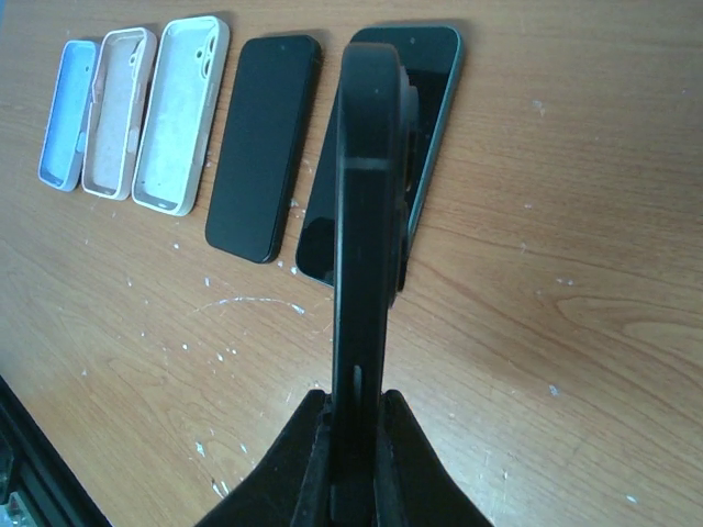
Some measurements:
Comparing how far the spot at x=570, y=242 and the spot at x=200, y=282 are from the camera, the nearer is the spot at x=570, y=242.
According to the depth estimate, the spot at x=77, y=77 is 44.8 cm from the camera.
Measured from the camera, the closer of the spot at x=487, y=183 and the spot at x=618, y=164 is the spot at x=618, y=164.
